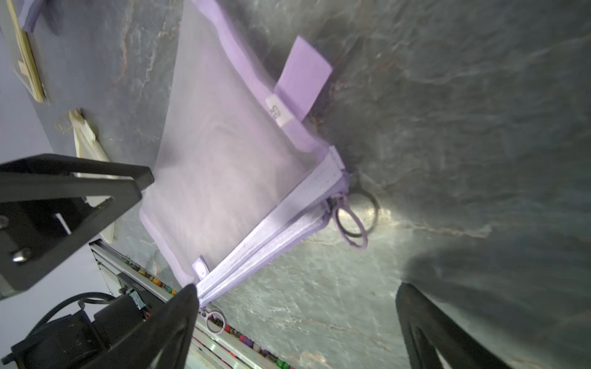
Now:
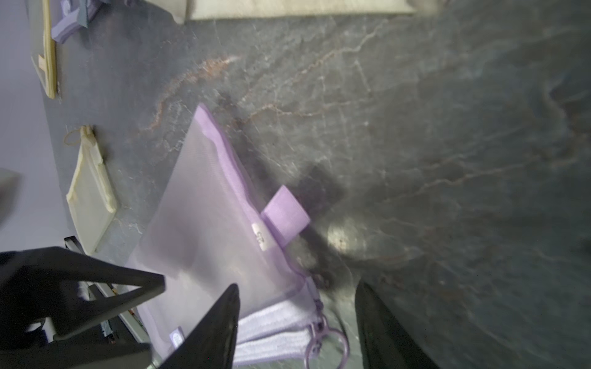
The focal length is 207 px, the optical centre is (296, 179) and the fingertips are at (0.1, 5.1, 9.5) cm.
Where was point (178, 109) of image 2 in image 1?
[138, 36]
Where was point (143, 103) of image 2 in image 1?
[110, 52]
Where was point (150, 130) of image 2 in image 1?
[122, 77]
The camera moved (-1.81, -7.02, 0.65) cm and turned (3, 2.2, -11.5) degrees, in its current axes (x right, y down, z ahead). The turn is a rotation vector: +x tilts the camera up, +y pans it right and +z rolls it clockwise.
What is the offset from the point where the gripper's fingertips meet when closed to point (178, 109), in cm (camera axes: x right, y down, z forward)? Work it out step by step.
Same point in image 1: (138, 36)
Lens distortion: small
With the camera's turn undone = (138, 36) rotated by (-3, -2.2, 11.5) degrees = (162, 19)
Parallax in y = 19 − 109 = -90 px
Pixels from centre = 19 − 179 = -160 px
Depth = (focal length × move down − pixels from centre × move ahead) / parallax = (207 × (-7.02) − (-160) × 0.65) / (-90) = (-1453.14 − (-104)) / (-90) = -1349.14 / (-90) = 15.0 cm
Right of the camera ≈ -8.6 cm
Down from the camera ≈ -4.7 cm
Offset = (right, down, depth) − fingertips = (-8.6, -4.7, 15.0) − (0.1, 5.1, 9.5) = (-8.7, -9.8, 5.5) cm
Would the fingertips close on that exact spot? no
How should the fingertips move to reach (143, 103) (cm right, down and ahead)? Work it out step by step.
Same point in image 1: (110, 52)
Lens distortion: small
With the camera's turn undone = (110, 52) rotated by (-3, -2.2, 11.5) degrees = (131, 28)
Parallax in y = 28 − 103 = -75 px
Pixels from centre = 28 − 179 = -151 px
Depth = (focal length × move down − pixels from centre × move ahead) / parallax = (207 × (-7.02) − (-151) × 0.65) / (-75) = (-1453.14 − (-98.15)) / (-75) = -1354.99 / (-75) = 18.1 cm
Right of the camera ≈ -13.5 cm
Down from the camera ≈ -6.1 cm
Offset = (right, down, depth) − fingertips = (-13.5, -6.1, 18.1) − (0.1, 5.1, 9.5) = (-13.6, -11.2, 8.6) cm
Would the fingertips close on that exact spot? no
